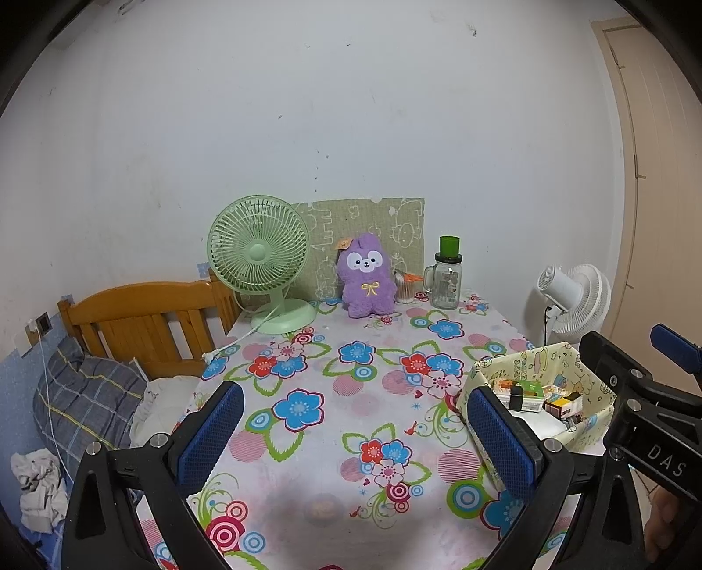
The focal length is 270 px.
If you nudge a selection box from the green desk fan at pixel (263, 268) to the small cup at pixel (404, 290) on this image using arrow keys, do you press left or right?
right

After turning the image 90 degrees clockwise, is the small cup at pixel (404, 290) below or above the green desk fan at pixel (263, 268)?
below

